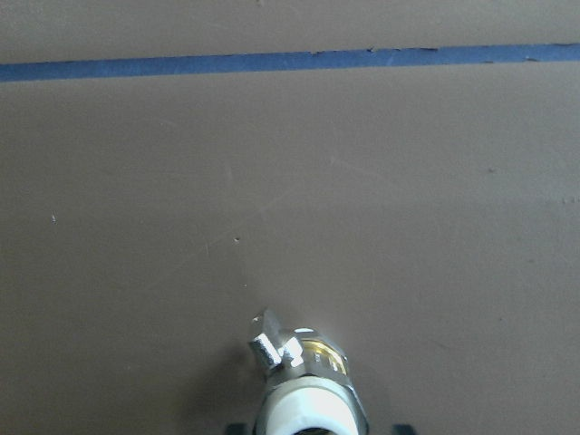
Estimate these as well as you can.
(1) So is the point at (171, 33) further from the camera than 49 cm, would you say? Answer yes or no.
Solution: No
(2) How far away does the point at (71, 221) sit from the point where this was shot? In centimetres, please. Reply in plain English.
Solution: From the lens, the point at (71, 221) is about 23 cm away.
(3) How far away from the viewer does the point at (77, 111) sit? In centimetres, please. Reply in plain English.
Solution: The point at (77, 111) lies at roughly 23 cm from the camera.
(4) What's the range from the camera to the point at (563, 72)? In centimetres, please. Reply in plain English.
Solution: Along the camera's viewing axis, the point at (563, 72) is 23 cm out.
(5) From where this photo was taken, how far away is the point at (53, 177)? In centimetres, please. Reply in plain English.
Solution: Seen from the camera, the point at (53, 177) lies at a depth of 23 cm.
